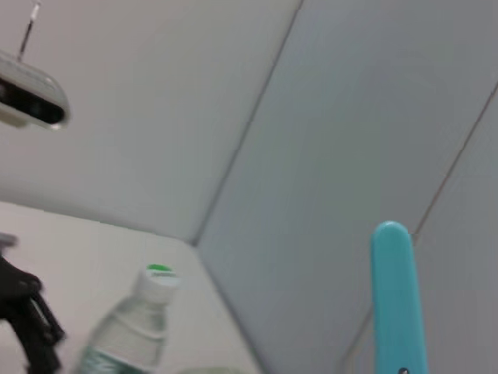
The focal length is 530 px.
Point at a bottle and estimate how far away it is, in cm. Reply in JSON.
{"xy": [133, 329], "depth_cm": 40.6}
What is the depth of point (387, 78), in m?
0.650
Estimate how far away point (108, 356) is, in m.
0.403
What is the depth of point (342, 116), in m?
0.696
